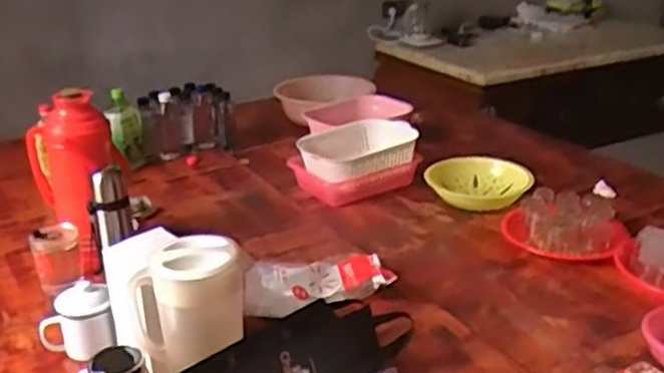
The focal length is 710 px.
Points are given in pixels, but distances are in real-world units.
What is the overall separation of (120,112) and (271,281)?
33.89 inches

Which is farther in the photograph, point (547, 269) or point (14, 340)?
point (547, 269)

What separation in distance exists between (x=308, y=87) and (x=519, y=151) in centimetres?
84.0

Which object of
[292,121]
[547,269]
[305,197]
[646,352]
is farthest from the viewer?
[292,121]

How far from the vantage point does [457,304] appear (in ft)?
4.382

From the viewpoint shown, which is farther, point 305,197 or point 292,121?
point 292,121

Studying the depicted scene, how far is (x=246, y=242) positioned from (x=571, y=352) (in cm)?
69.5

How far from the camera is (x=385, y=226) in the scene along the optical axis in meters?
1.641

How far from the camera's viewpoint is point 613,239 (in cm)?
150.4

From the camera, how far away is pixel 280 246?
1.568m

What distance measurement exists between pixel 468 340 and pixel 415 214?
540mm

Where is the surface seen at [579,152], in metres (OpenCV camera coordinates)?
(0.709, -0.096, 2.033)

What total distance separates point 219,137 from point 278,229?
0.739 meters

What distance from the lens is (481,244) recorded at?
1.598 metres

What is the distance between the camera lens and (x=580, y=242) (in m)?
1.509

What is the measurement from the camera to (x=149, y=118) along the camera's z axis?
2.037 meters

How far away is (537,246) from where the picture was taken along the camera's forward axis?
151.8 cm

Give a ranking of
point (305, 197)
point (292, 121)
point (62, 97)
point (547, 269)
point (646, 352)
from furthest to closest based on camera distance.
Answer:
point (292, 121) → point (305, 197) → point (547, 269) → point (62, 97) → point (646, 352)

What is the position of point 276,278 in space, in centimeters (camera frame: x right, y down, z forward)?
(-10.3, 17.0, 131.0)

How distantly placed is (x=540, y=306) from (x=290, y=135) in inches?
47.04

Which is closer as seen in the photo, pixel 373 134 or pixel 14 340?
pixel 14 340

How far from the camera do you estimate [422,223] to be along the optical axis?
66.15 inches

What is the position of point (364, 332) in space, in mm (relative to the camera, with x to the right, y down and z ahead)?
(48, 217, 1053)
